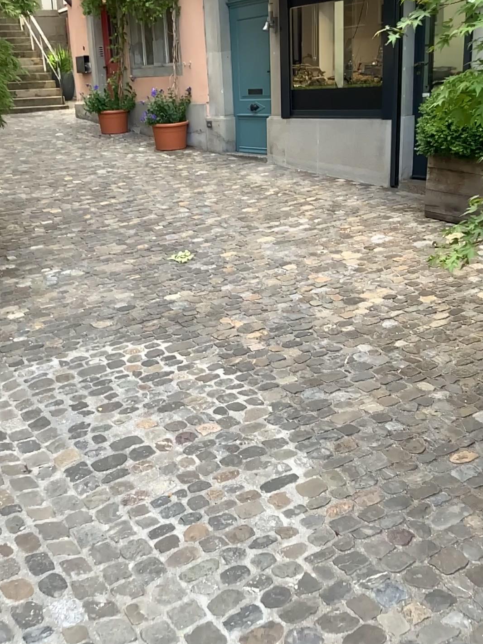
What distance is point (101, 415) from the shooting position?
3.20 meters

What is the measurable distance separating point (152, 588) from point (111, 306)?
8.21ft

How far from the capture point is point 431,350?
147 inches

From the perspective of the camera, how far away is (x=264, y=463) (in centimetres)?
282

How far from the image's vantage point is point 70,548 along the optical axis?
235 cm

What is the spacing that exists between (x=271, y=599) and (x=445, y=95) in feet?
4.95

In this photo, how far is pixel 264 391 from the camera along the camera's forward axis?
3.37 m

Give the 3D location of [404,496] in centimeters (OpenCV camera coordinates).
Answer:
(57, 62, 259)

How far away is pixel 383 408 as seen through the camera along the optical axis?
319 centimetres

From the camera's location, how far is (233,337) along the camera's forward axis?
3964 millimetres

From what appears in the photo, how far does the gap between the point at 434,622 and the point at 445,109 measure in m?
1.41

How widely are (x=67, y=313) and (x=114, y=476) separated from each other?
184 centimetres

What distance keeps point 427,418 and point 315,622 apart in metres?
1.27

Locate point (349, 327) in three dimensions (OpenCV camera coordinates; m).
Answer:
(0.60, 0.03, 4.05)

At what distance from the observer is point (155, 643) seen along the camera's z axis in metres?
2.00

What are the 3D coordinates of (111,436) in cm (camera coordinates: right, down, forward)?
(-55, 48, 303)

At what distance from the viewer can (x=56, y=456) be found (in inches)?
114
